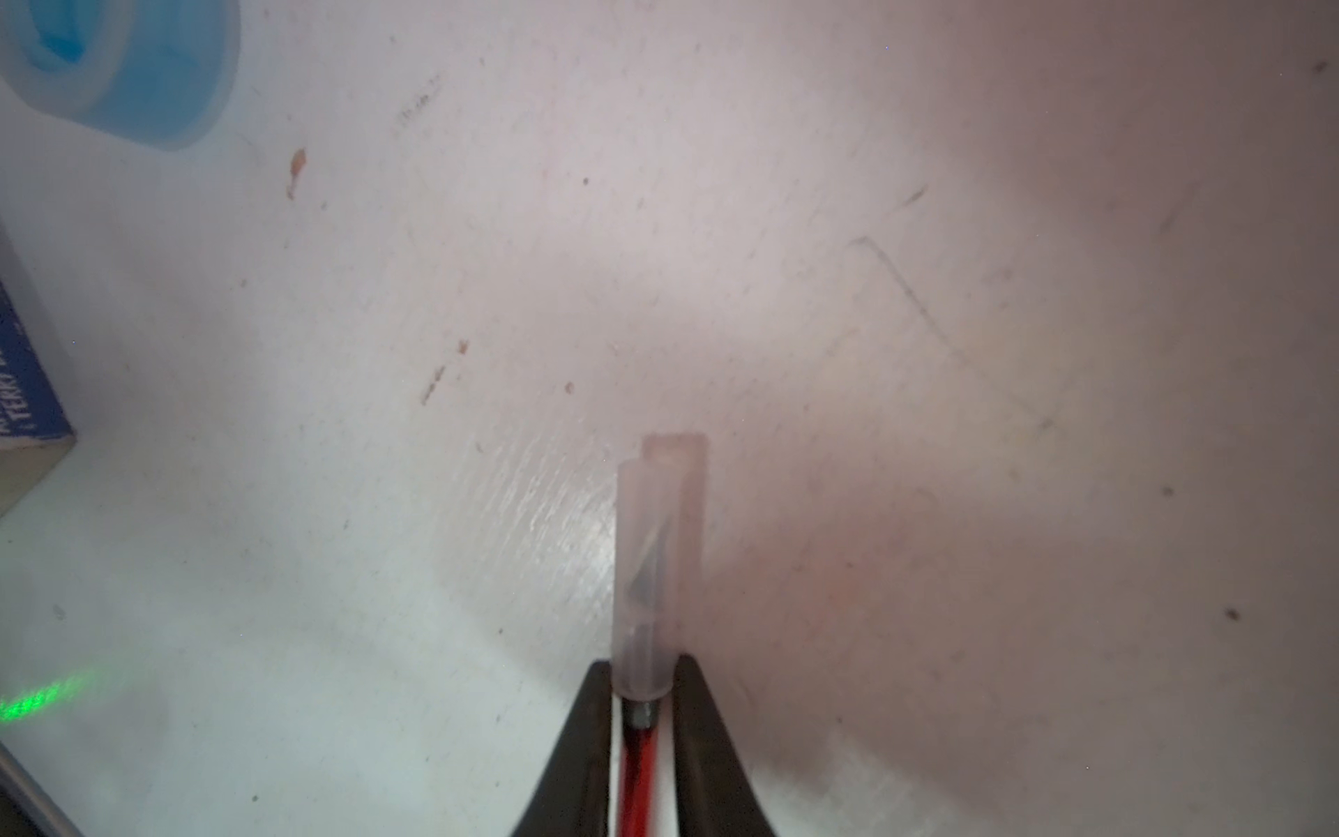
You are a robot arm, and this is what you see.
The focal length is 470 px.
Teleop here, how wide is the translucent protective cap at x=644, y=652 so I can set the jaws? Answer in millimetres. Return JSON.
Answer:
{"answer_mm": 13}
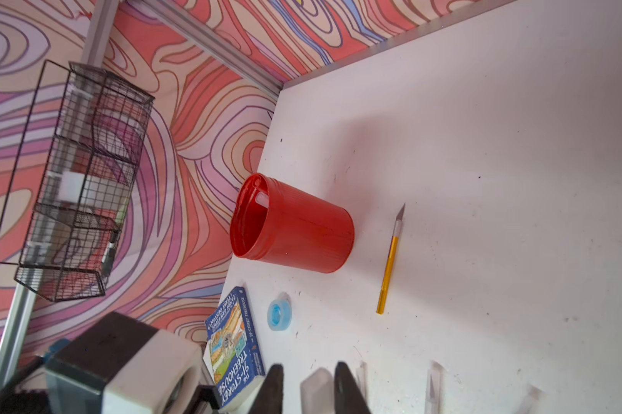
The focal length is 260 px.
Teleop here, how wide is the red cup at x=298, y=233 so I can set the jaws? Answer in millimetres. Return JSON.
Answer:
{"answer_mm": 93}
